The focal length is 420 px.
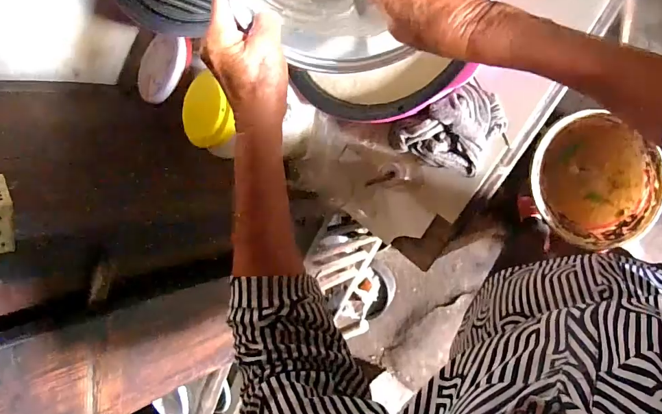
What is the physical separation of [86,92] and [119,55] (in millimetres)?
96

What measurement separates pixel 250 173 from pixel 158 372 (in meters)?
0.405

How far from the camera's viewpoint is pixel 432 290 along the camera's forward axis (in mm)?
1328

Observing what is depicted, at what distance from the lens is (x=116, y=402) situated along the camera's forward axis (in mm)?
493

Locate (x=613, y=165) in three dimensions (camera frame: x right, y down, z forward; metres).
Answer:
(0.701, -0.119, 0.883)

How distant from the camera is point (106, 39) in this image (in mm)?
660

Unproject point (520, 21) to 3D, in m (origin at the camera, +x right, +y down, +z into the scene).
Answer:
(0.118, -0.125, 0.235)

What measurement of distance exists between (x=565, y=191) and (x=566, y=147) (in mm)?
112

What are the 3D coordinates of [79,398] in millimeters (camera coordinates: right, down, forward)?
(-328, 223, 417)

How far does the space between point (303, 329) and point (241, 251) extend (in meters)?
0.079

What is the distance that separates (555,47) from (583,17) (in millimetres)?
552

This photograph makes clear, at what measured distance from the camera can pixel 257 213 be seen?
1.007 ft

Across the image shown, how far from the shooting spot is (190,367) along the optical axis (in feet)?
2.001

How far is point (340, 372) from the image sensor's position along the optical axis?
1.087 ft

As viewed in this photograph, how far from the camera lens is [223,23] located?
0.908ft

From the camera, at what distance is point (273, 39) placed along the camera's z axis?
0.289m

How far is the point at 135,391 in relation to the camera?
0.520 metres

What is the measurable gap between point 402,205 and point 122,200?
1.347 ft
